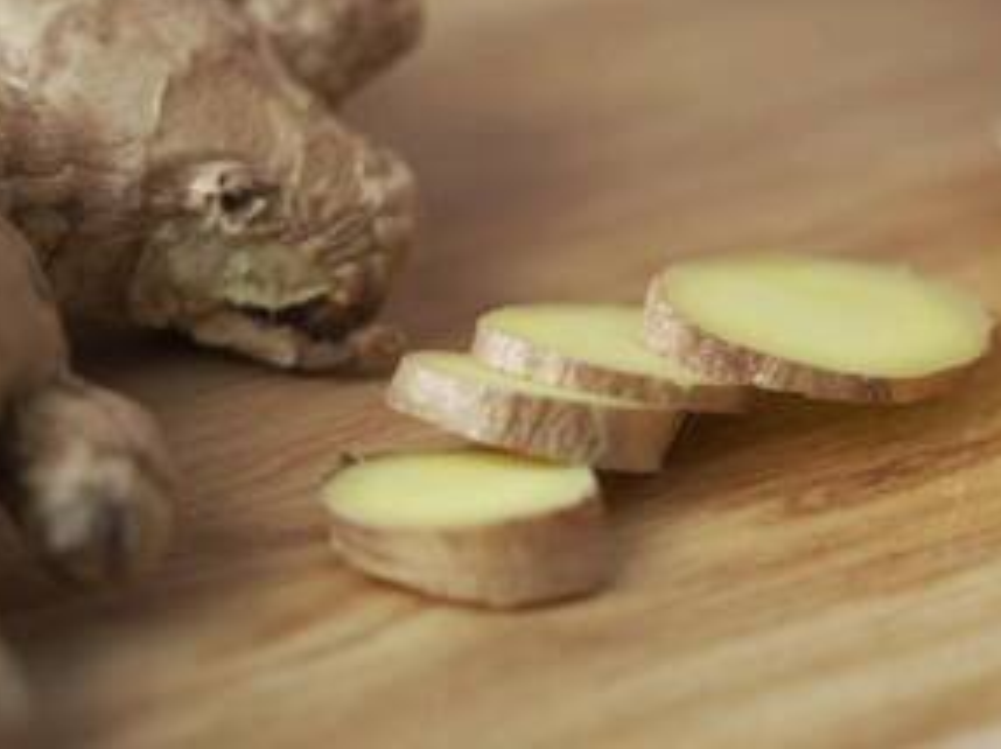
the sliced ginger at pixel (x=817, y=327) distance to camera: 32 centimeters
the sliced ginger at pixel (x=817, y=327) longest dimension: 3 centimeters
